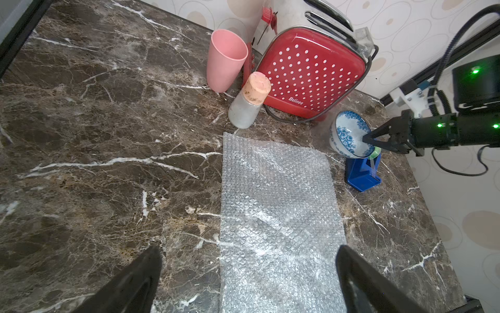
Relative to the hand, does the bubble wrap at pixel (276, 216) fall on the left or right?
right
How much approach distance remains between the fingertips and the bubble wrap?
8 inches.
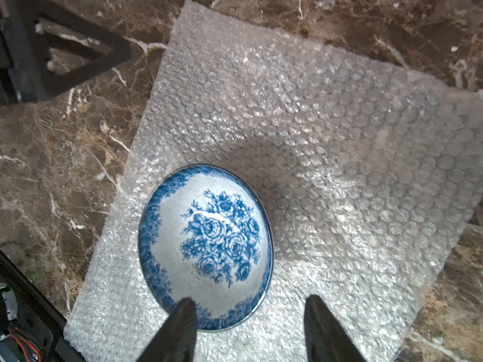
Relative to the hand, does the floral bowl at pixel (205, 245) fall on the left or right?
left
How much approach distance remains between the fingertips and the floral bowl?
4 inches.
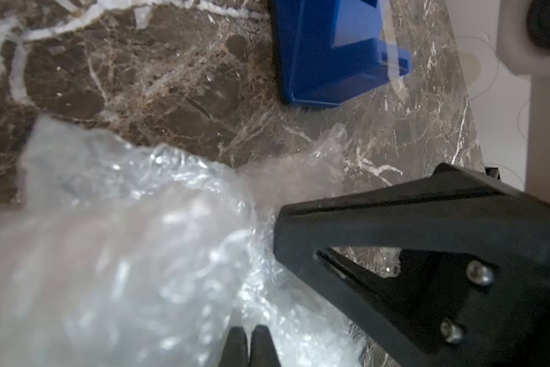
Relative to the hand, does the blue tape dispenser at pixel (325, 18) fall on the left or right?
right
How much approach distance remains between the fingertips and the blue tape dispenser at pixel (325, 18)?
5 inches.
